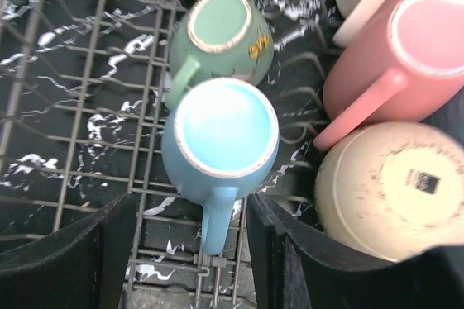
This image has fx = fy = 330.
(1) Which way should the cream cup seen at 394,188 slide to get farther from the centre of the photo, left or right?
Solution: right
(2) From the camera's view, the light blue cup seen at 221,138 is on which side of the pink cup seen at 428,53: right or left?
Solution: left
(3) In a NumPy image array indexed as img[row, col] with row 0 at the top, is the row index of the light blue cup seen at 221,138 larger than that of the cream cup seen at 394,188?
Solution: no
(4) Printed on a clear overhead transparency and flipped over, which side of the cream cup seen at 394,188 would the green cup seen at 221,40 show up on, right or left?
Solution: right
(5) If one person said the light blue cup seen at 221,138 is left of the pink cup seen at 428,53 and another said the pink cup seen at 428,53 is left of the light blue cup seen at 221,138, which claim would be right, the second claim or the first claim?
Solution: the first claim
